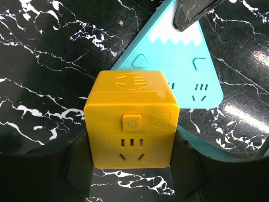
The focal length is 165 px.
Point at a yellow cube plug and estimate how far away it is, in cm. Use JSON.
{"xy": [131, 118], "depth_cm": 9.8}
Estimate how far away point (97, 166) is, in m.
0.121
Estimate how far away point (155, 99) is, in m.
0.101
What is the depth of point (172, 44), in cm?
16.5
